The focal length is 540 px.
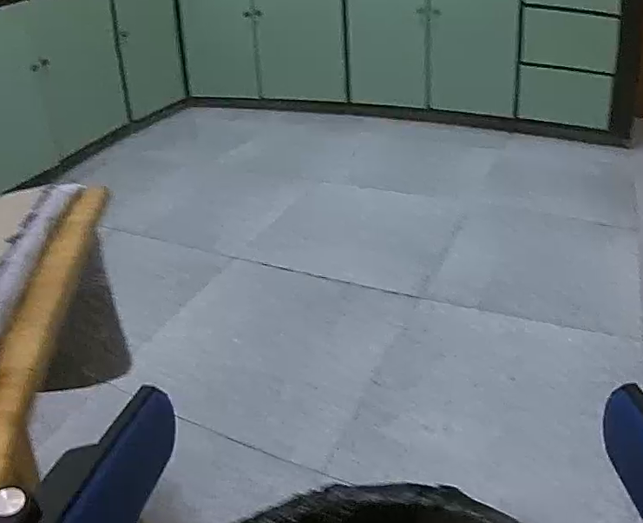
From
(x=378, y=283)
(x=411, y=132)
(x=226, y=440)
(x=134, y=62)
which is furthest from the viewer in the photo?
(x=134, y=62)

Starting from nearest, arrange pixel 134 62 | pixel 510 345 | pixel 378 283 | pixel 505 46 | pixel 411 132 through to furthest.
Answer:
pixel 510 345 < pixel 378 283 < pixel 505 46 < pixel 411 132 < pixel 134 62

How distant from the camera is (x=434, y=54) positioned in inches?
76.42

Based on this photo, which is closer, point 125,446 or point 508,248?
point 125,446

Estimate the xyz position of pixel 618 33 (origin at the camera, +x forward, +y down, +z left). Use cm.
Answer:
(155.9, -82.1, -104.2)

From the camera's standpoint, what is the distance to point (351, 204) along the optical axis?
1531mm

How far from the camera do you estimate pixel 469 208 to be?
1.45m

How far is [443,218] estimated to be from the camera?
141.9 centimetres

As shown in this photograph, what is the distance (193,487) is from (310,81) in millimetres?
1883

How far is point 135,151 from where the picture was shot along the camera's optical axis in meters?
2.12

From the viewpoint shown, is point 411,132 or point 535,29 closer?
point 535,29

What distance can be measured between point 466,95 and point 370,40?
453 mm

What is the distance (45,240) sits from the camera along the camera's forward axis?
1.370 feet

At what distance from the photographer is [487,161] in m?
1.74

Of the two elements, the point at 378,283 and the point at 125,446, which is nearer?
the point at 125,446

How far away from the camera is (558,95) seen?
5.880 feet

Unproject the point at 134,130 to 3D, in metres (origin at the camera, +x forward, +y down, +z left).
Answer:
(2.365, -0.605, 0.898)

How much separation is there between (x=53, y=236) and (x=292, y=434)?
0.55 meters

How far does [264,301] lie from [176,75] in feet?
5.87

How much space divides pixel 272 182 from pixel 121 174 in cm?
66.3

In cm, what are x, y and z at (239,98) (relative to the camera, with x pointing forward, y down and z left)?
(248.1, -78.1, 40.9)

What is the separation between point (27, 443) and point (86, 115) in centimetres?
210.2

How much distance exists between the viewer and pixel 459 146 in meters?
1.86
